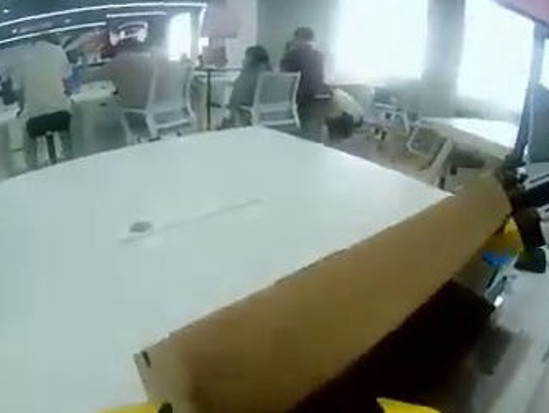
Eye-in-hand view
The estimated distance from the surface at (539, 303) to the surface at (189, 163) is 859mm.
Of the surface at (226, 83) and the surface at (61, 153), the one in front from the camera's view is the surface at (61, 153).
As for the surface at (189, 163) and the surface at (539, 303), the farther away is the surface at (189, 163).
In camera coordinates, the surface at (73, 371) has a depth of 293mm.
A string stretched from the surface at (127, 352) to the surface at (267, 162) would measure 690mm.
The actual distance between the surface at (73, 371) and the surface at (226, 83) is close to 3595mm.
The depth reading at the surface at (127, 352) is 328mm.
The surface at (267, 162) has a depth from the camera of 944mm.
